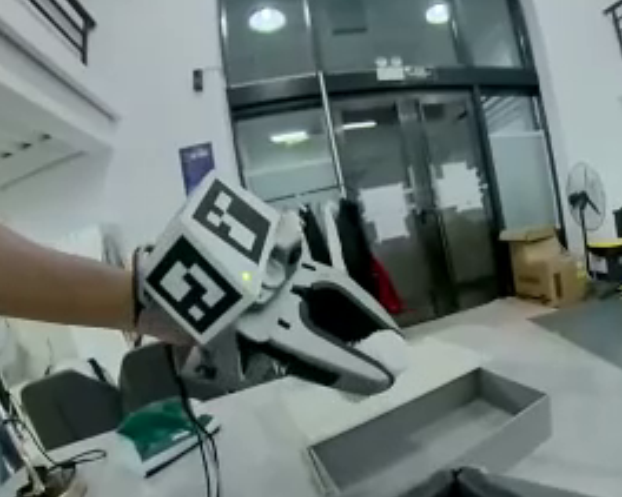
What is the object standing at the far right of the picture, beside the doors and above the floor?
A fan on a stand
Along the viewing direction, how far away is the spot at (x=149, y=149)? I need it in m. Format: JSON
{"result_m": 3.27}
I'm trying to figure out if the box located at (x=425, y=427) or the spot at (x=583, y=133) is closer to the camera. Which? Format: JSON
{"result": "box located at (x=425, y=427)"}
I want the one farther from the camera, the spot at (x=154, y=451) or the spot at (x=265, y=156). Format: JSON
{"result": "spot at (x=265, y=156)"}
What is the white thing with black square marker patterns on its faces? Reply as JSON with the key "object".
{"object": "marker cube"}
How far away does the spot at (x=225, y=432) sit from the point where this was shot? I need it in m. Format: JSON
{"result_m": 0.60}
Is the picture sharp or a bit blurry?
A bit blurry
